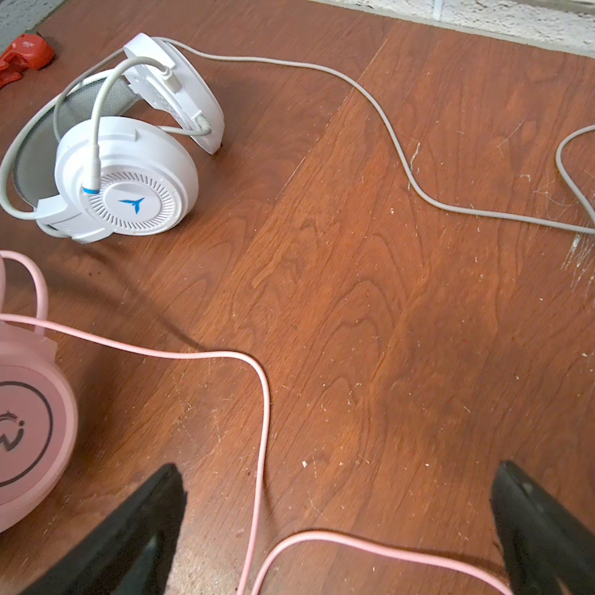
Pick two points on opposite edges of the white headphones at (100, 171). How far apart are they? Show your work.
Physical size: about 17.4 cm
Edge pixels: (37, 222), (208, 88)
Apparent size = sqrt((208 - 37)^2 + (222 - 88)^2) = 217 px
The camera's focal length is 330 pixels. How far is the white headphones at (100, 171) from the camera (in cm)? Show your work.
Depth = focal length * physical size / apparent size = 330 * 17.4 / 217 = 26.5 cm
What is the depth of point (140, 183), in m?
0.254
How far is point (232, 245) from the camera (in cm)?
30.1
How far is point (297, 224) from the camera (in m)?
0.299
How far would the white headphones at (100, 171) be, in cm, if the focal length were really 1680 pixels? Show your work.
Depth = focal length * physical size / apparent size = 1680 * 17.4 / 217 = 134.7 cm
